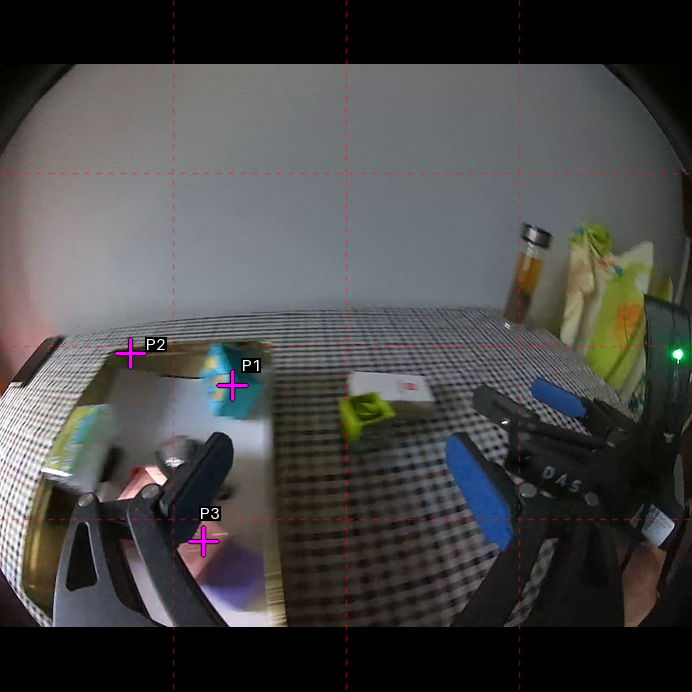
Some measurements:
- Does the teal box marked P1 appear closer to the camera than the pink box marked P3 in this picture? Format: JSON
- {"answer": false}
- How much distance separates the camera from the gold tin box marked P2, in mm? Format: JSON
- {"answer_mm": 227}
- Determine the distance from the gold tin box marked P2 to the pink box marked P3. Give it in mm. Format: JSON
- {"answer_mm": 225}
